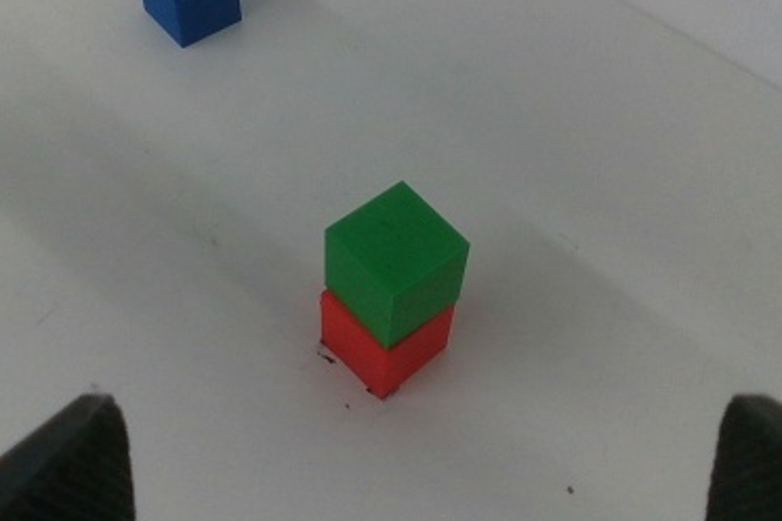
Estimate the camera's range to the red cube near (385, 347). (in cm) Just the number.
46.8
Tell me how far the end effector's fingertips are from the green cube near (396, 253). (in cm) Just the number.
32.0
